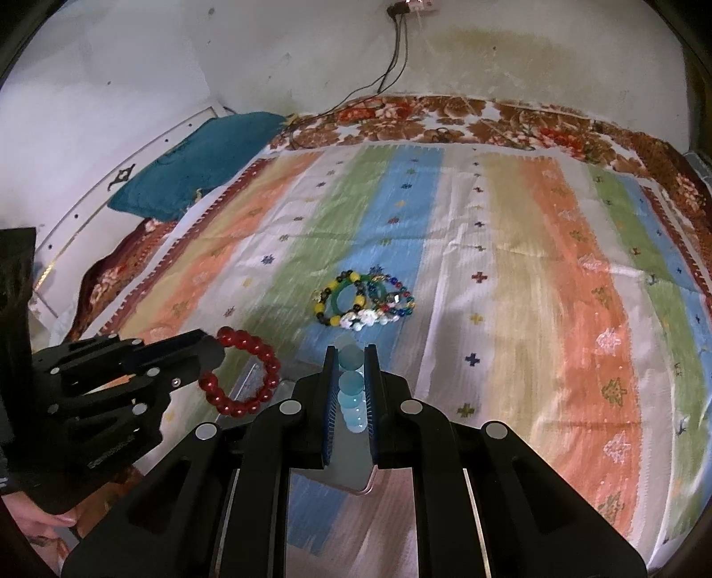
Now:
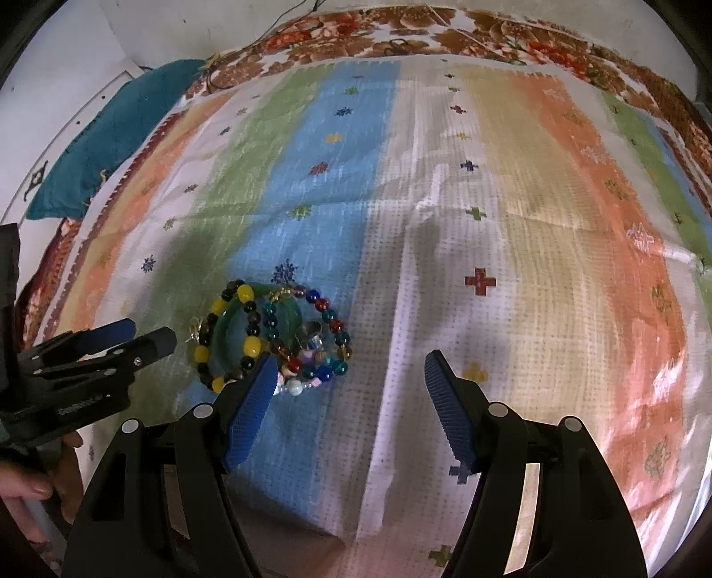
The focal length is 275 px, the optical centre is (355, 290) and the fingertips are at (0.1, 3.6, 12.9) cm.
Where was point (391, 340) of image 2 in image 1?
[434, 301]
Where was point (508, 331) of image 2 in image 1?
[493, 299]
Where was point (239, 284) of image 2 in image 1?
[350, 272]
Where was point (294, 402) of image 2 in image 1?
[382, 328]
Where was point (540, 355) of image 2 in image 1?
[511, 312]
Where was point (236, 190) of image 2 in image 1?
[337, 225]
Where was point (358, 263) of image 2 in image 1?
[418, 268]
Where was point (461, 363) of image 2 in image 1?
[469, 313]
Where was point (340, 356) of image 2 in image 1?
[409, 306]
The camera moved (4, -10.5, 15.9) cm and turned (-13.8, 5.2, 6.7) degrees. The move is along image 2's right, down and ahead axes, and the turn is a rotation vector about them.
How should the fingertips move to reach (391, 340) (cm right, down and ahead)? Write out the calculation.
In image 1: (434, 301)
Lens distortion: small
Without the rotation = (434, 301) rotated by (13.8, -5.2, -6.7) degrees = (406, 227)
Disparity in y = 227 − 340 = -113 px
Pixels from centre = 227 − 290 = -63 px
Depth = (focal length × move down − pixels from centre × move ahead) ÷ disparity = (275 × (-10.5) − (-63) × 15.9) ÷ (-113) = (-2887.5 − (-1001.7)) ÷ (-113) = -1885.8 ÷ (-113) = 16.7 cm
Right of the camera = (x − centre x) × depth ÷ focal length = (391 − 355) × 16.7 ÷ 275 = 2.2 cm
Down from the camera = (y − centre y) × depth ÷ focal length = (340 − 290) × 16.7 ÷ 275 = 3.0 cm
From the fingertips = (right, down, depth) − fingertips = (2.2, 3.0, 16.7) − (0.1, 3.6, 12.9) = (2.1, -0.6, 3.8) cm
Would closing now pinch that exact spot? no
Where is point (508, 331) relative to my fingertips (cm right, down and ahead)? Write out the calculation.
In image 1: (493, 299)
Lens distortion: large, but it has little effect on this depth
Without the rotation = (493, 299) rotated by (13.8, -5.2, -6.7) degrees = (463, 218)
Disparity in y = 218 − 331 = -113 px
Pixels from centre = 218 − 290 = -72 px
Depth = (focal length × move down − pixels from centre × move ahead) ÷ disparity = (275 × (-10.5) − (-72) × 15.9) ÷ (-113) = (-2887.5 − (-1144.8)) ÷ (-113) = -1742.7 ÷ (-113) = 15.4 cm
Right of the camera ≈ 9.7 cm
Down from the camera ≈ 2.6 cm
From the fingertips = (right, down, depth) − fingertips = (9.7, 2.6, 15.4) − (0.1, 3.6, 12.9) = (9.6, -1.0, 2.5) cm
Would closing now pinch that exact spot? no
